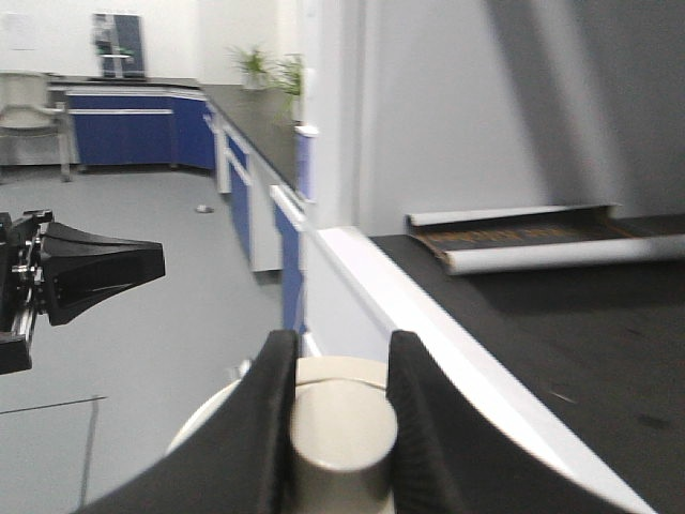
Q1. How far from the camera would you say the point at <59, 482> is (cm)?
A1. around 145.5 centimetres

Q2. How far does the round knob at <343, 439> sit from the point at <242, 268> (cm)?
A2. around 278.2 centimetres

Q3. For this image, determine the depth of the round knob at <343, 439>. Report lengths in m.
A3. around 0.107 metres

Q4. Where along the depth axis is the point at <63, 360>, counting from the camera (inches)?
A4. around 77.2 inches

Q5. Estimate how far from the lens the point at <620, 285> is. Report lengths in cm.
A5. around 73.4 centimetres

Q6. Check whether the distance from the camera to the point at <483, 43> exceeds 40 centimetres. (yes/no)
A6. yes

